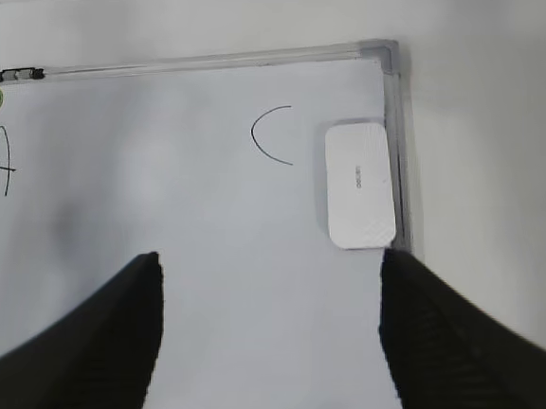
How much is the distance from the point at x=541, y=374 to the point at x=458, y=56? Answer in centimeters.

50.2

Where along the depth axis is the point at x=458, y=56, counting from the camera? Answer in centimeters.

50.5

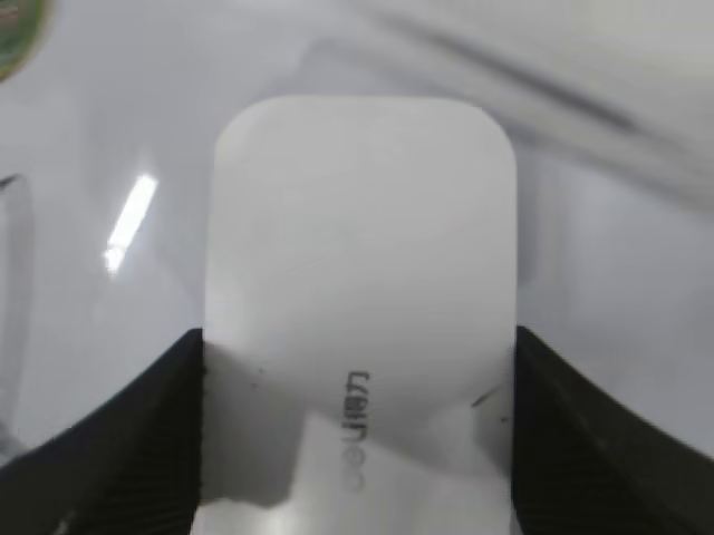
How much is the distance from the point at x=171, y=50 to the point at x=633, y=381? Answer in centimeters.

14.6

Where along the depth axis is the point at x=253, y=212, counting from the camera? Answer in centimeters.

11.0

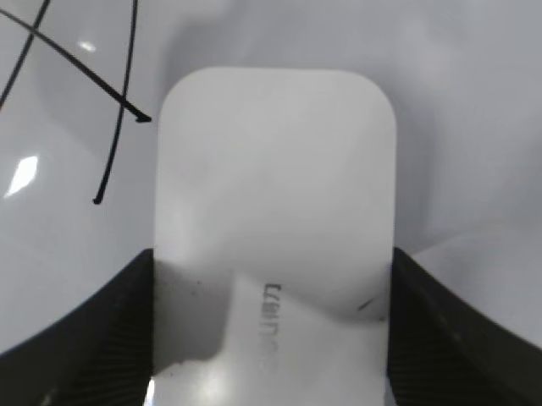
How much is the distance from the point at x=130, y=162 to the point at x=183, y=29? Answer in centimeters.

5.0

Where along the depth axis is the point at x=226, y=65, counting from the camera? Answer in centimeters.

13.8

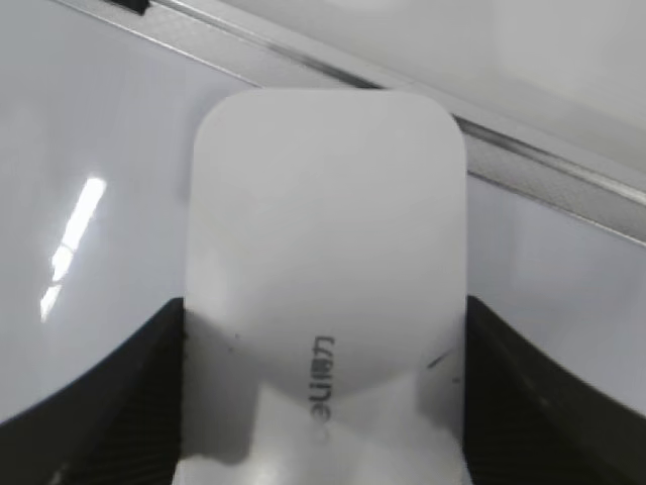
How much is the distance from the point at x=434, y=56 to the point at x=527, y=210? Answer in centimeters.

5.1

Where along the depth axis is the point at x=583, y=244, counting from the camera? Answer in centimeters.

13.7

